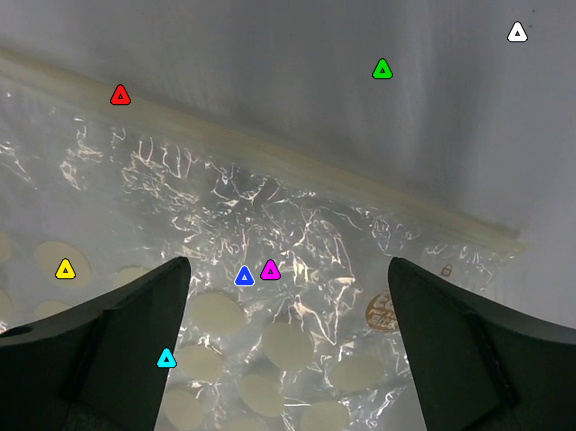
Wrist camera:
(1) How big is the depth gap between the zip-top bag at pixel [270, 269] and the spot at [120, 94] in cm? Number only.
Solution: 3.8
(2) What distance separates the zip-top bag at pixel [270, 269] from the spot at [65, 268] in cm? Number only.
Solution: 10.6
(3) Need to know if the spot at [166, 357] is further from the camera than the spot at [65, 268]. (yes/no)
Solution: No
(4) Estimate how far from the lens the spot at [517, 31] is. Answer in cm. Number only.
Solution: 11.7
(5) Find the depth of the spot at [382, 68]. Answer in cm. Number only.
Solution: 12.5
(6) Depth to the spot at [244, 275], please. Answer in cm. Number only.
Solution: 17.5
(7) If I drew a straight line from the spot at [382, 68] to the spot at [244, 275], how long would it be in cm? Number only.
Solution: 11.1
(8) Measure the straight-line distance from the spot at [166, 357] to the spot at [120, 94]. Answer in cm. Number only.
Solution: 10.0
